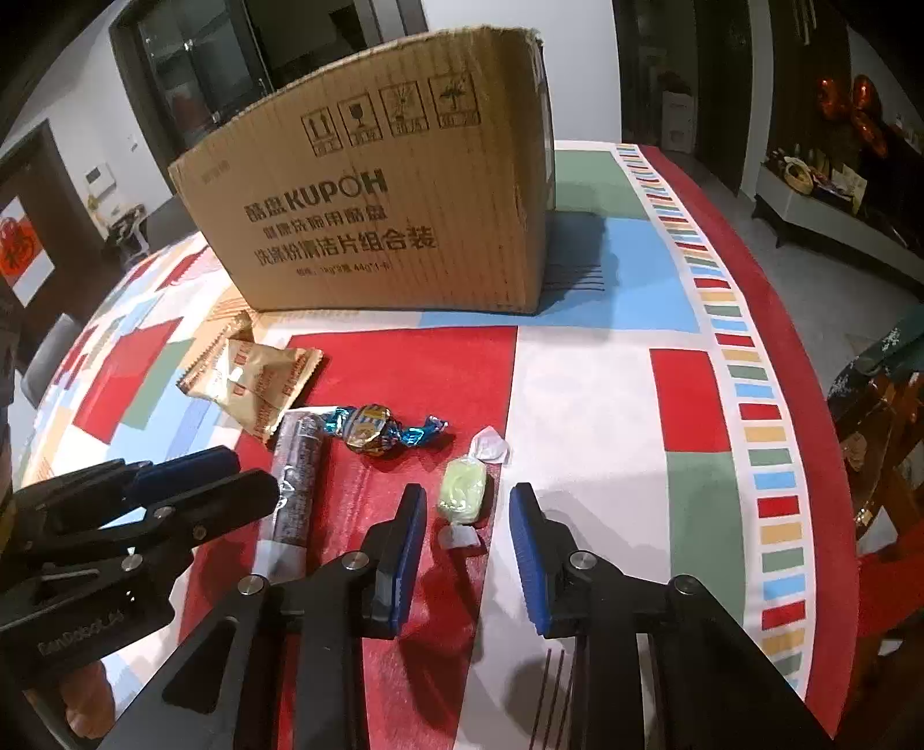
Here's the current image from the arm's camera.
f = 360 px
Operator: The pale green candy — how wide is it in reality (millimeters)?
Robot: about 17 millimeters
Operator: How far is the cardboard box @ (x=396, y=178) from where the picture was taken (millimeters)?
Robot: about 138 millimeters
Operator: For this image, determine the depth of the pale green candy. (in millimeters)
Robot: about 140 millimeters
Operator: What is the length of the pale green candy at its widest or tallest, whichever is longer (millimeters)?
Robot: about 28 millimeters
